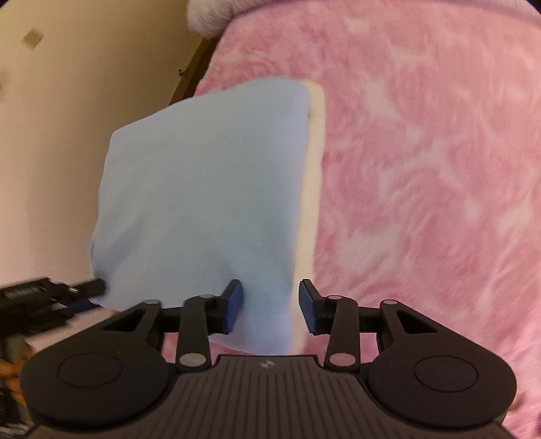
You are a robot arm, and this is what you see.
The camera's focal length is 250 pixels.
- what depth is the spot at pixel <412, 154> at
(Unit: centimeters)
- roughly 24.3 centimeters
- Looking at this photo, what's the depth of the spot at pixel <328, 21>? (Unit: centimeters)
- roughly 35.6 centimeters
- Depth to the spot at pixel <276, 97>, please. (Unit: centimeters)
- roughly 23.3 centimeters
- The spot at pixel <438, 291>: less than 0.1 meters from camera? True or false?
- false
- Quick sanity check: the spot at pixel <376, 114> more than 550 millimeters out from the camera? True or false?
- false
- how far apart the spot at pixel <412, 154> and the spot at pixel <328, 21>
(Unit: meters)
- roughly 0.342 meters
